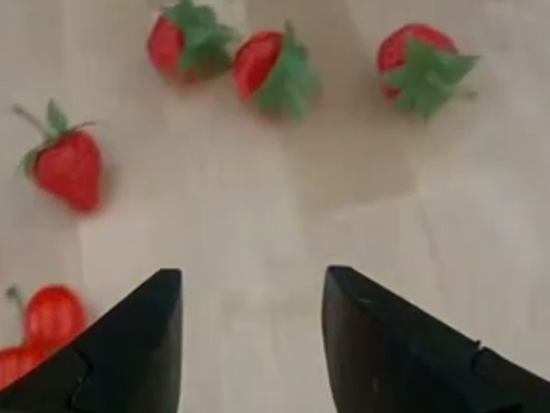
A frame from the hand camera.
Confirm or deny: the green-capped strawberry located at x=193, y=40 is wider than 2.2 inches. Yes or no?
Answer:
no
